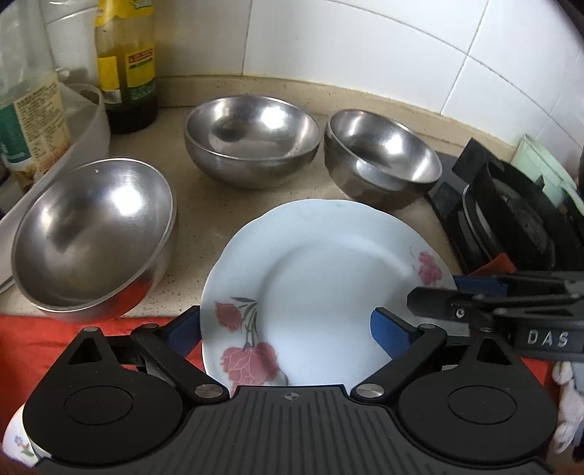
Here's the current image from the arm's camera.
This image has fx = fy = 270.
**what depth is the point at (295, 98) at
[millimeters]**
329 millimeters or so.

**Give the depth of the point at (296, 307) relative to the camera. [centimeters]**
The point at (296, 307) sits about 15.6 centimeters away.

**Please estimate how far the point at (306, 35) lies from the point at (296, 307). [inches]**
Roughly 12.5 inches in a straight line.

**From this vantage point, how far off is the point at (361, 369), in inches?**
Around 5.7 inches.

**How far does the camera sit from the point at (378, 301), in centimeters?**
Maybe 16.9 centimeters.

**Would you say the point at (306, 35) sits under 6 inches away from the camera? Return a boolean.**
False

